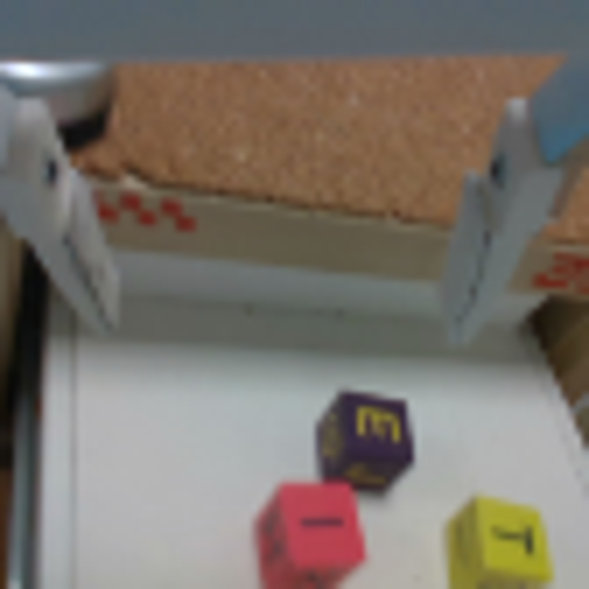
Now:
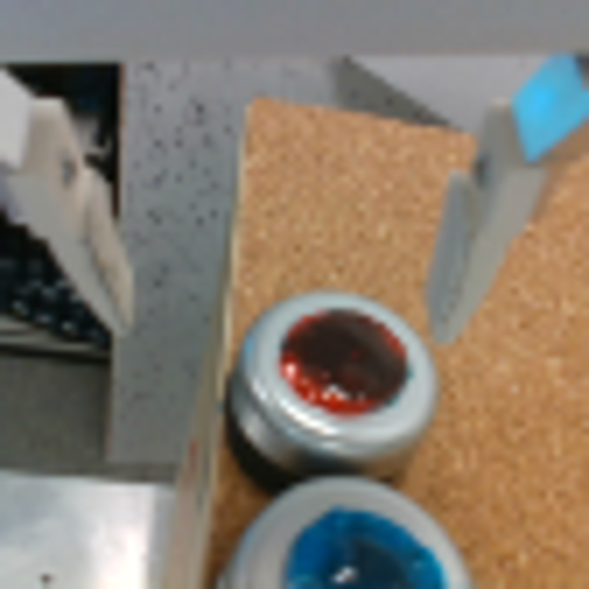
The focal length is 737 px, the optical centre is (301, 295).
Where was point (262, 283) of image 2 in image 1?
out of view
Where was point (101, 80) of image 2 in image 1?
out of view
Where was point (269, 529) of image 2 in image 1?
out of view
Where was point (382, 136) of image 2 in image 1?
out of view
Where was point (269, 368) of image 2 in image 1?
out of view
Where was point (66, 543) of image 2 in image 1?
out of view
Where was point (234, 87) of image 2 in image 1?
out of view
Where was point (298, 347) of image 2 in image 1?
out of view
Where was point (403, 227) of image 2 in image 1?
out of view
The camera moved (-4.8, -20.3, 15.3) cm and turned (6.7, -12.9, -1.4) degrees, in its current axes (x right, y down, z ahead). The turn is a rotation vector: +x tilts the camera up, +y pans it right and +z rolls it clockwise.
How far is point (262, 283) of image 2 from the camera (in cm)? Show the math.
Match in image 1: out of view, so can't triangulate
Depth by eye ≈ 31.5 cm
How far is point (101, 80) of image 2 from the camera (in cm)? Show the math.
Match in image 1: out of view, so can't triangulate
Depth by eye ≈ 156.5 cm
